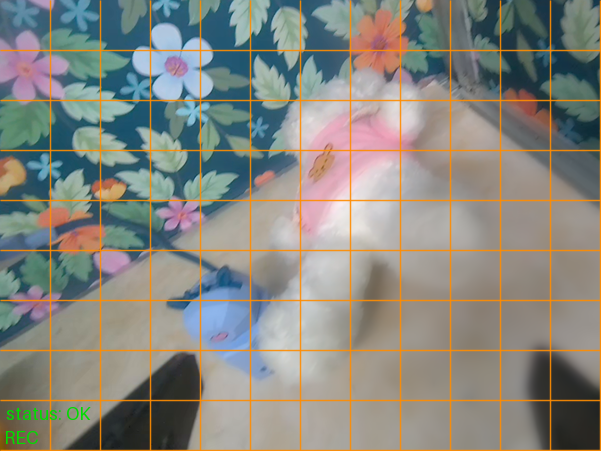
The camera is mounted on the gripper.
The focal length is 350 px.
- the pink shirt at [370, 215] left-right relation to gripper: Right.
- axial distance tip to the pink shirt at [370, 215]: 16.2 centimeters.
